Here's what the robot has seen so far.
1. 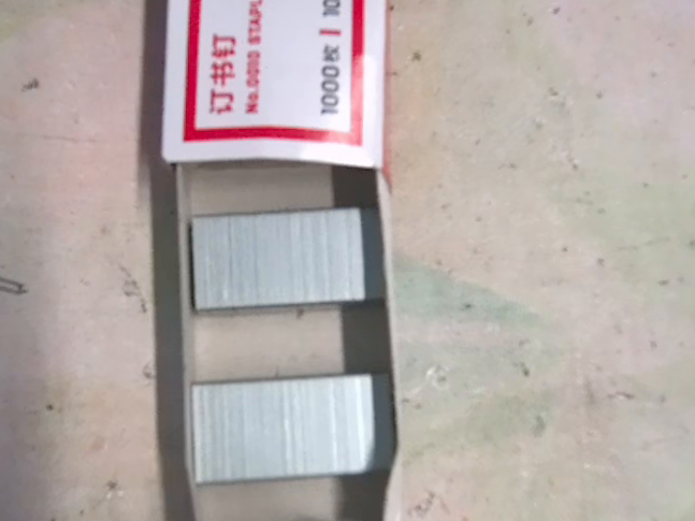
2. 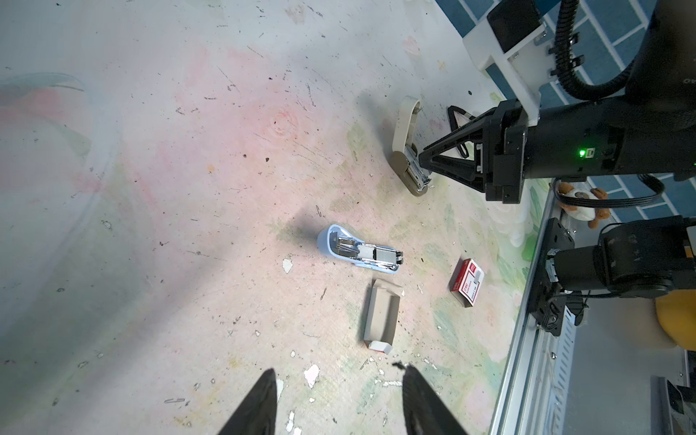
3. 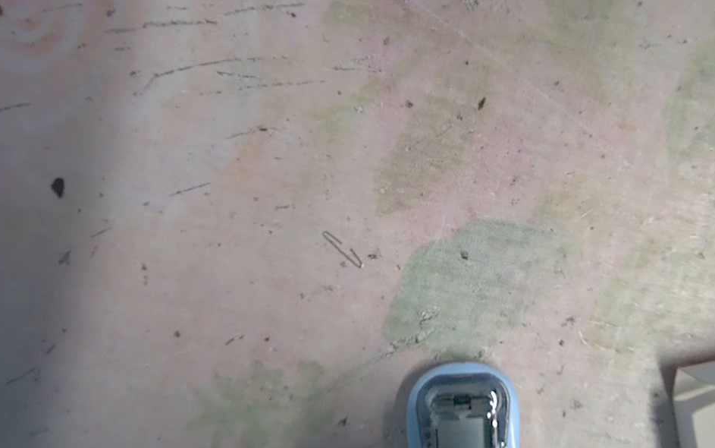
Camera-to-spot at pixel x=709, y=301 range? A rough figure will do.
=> Around 122 millimeters
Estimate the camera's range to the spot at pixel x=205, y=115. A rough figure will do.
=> Around 142 millimeters
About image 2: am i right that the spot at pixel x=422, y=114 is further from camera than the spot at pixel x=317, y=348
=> Yes
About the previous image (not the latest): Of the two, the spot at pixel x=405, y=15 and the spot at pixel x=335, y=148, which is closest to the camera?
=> The spot at pixel x=335, y=148
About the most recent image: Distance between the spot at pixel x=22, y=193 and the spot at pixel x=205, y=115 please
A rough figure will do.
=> Around 46 millimeters
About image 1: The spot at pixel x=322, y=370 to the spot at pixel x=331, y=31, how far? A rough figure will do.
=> Around 44 millimeters
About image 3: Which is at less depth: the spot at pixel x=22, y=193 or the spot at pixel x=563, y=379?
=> The spot at pixel x=563, y=379
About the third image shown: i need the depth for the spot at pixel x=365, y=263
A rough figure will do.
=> Around 135 millimeters
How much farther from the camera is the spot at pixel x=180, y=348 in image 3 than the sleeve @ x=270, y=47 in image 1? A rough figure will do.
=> 41 millimeters
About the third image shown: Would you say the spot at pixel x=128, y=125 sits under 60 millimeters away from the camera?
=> No
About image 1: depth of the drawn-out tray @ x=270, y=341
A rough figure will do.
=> Around 104 millimeters
